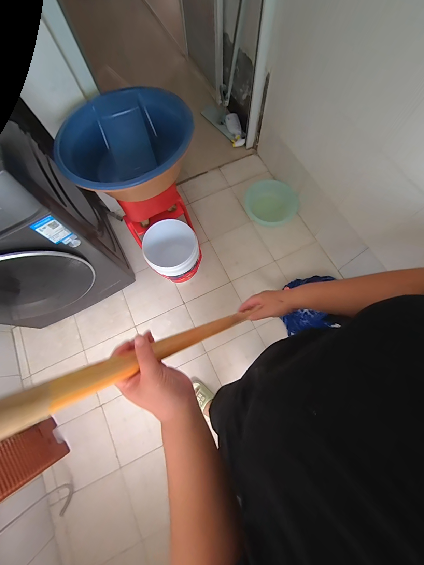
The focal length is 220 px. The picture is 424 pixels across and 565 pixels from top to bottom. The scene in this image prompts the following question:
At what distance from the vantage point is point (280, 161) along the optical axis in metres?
1.397

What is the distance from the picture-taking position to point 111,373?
24.9 centimetres

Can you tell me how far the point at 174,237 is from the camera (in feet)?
3.698

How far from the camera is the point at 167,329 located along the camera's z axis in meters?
1.249

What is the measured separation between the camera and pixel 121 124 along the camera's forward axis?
904 mm

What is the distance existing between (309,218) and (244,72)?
101.9cm

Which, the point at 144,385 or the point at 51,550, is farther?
the point at 51,550

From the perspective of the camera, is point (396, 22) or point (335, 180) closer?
point (396, 22)

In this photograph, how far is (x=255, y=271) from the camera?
1.340 m

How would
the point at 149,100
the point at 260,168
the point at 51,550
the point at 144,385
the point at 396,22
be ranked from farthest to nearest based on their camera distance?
1. the point at 260,168
2. the point at 51,550
3. the point at 149,100
4. the point at 396,22
5. the point at 144,385

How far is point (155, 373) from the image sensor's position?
0.870 ft

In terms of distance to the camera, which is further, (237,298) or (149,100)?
(237,298)

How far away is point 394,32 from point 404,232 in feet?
2.091

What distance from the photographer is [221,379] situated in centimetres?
119.6

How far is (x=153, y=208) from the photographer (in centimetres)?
107.2

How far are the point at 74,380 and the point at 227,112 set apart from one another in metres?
2.123

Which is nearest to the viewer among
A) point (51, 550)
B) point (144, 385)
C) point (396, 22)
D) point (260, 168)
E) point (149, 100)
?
point (144, 385)

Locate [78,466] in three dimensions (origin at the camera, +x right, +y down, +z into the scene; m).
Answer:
(-0.662, 0.914, 1.105)

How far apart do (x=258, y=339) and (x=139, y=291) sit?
0.745 meters

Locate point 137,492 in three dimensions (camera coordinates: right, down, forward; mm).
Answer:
(-363, 1018, 1081)

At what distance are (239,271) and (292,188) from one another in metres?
0.604

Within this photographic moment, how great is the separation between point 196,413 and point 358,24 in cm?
131.4

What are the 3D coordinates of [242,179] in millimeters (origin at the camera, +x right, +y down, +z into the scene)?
(223, -744, 1607)
